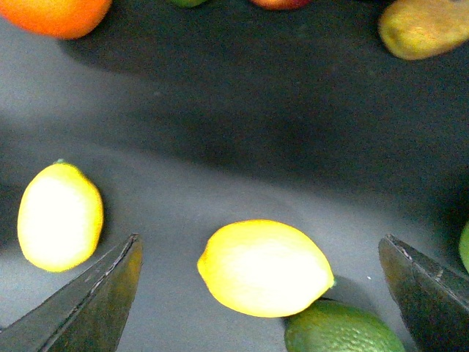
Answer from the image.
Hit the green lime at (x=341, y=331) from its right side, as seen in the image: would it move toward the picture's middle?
Yes.

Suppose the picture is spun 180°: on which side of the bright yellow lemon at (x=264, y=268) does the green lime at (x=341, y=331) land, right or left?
Left.

